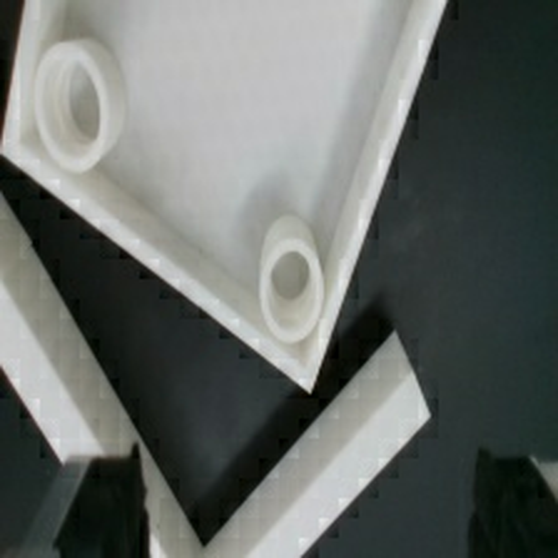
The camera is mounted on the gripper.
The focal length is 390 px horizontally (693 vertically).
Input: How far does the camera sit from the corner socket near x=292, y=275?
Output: It's roughly 23.0 cm from the lens.
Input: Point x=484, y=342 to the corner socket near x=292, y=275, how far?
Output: Straight line: 12.7 cm.
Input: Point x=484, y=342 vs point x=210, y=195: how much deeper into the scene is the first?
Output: Estimated 3.3 cm.
